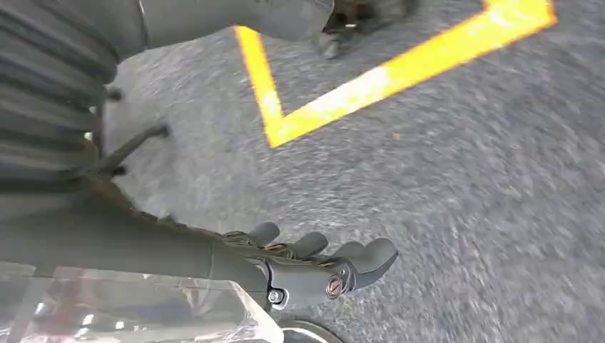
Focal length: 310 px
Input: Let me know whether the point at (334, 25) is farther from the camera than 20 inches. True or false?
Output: true
